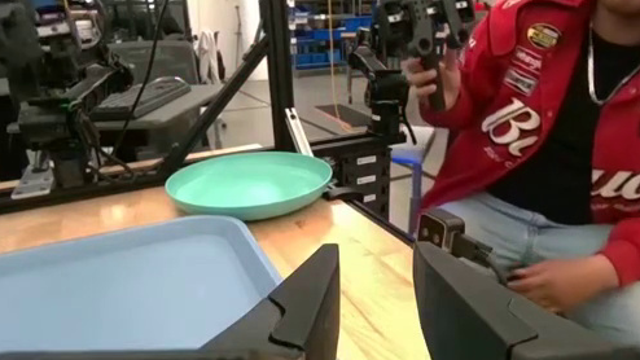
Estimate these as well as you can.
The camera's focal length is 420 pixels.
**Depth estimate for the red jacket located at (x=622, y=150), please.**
61.9 centimeters

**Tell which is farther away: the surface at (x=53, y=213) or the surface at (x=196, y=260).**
the surface at (x=53, y=213)

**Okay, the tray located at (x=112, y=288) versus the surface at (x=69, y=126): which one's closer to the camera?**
the tray located at (x=112, y=288)

